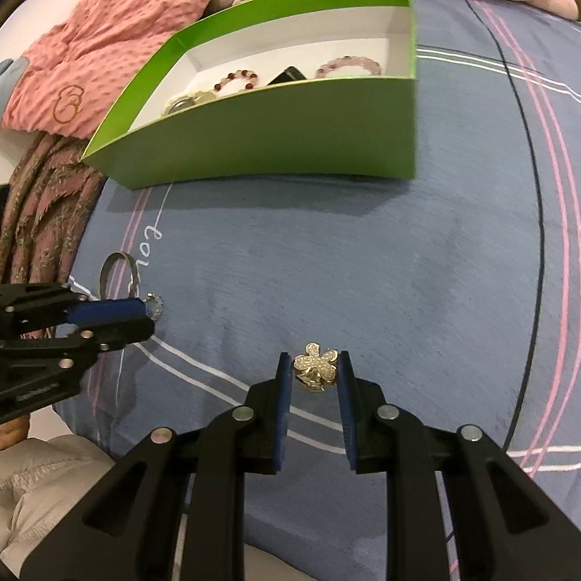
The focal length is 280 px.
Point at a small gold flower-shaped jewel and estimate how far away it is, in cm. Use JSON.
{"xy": [314, 367], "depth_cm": 12.4}
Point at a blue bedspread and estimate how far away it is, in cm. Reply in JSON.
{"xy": [498, 295], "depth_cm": 12.5}
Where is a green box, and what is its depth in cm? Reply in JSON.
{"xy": [354, 125], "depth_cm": 11.0}
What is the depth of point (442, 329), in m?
0.131
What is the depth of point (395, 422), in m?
0.072
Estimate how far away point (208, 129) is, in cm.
12.6
